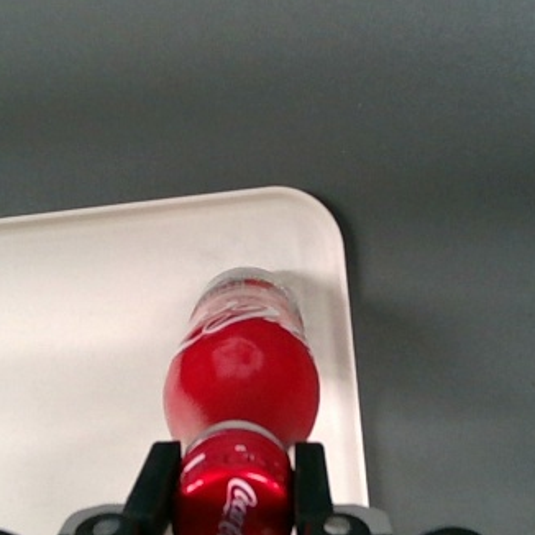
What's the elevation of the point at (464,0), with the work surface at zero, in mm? 0
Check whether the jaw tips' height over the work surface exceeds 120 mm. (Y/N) Y
